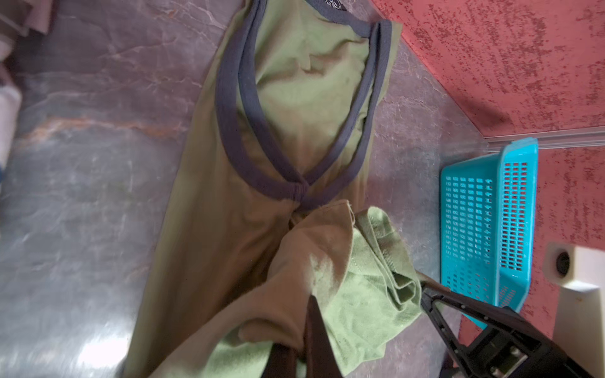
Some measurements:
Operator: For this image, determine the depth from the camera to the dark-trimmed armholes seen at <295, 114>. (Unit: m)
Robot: about 0.240 m
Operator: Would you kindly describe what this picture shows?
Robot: A green garment with dark trim lies partly bunched up on a grey marbled surface, with a teal plastic basket near a red surface and black gripper parts at the edge of the view.
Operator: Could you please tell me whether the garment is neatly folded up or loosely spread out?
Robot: Loosely spread out, partly bunched up
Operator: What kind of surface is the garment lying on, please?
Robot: A grey, marbled surface
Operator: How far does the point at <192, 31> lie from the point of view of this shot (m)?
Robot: about 0.179 m
